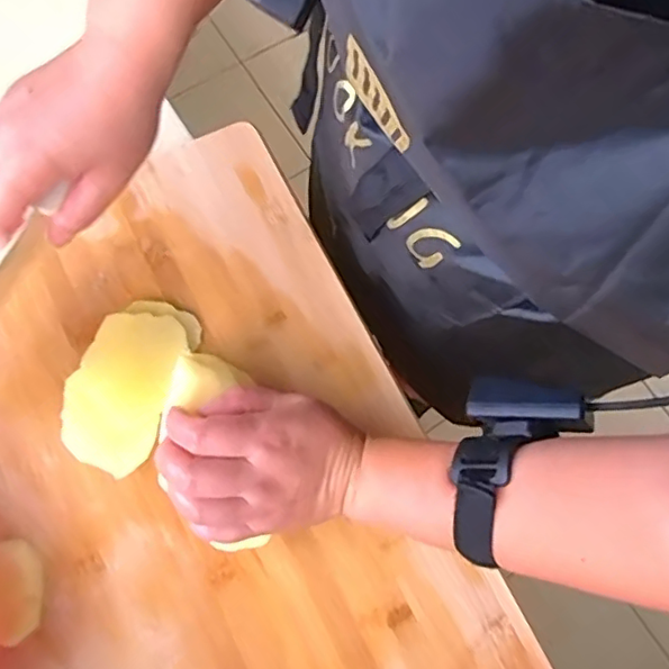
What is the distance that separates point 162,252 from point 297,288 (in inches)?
4.14

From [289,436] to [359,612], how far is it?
154mm

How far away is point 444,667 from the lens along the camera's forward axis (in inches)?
16.96

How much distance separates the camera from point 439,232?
0.363 m

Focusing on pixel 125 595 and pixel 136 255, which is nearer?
pixel 125 595

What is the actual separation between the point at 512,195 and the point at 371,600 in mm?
334

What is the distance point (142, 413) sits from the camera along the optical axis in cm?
44.1

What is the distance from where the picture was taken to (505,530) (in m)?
0.335

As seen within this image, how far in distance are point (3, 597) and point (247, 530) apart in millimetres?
183

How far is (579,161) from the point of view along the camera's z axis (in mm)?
175

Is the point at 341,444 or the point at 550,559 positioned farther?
the point at 341,444

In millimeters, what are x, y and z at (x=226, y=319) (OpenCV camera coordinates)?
(-80, -11, 482)

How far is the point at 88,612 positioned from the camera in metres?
0.427

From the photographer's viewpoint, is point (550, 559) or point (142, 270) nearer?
point (550, 559)

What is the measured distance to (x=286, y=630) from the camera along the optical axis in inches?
17.07

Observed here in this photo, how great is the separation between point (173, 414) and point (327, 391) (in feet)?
0.441

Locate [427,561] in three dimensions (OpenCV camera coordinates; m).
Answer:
(0.064, 0.156, 0.448)

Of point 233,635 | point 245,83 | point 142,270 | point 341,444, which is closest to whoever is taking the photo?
point 341,444

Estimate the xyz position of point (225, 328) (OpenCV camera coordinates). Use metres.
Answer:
(-0.081, -0.004, 0.480)

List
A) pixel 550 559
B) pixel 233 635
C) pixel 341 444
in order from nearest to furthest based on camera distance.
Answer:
pixel 550 559, pixel 341 444, pixel 233 635

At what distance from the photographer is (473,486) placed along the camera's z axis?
0.342 metres

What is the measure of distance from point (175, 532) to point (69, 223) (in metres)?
0.215

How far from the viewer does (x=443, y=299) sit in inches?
16.18
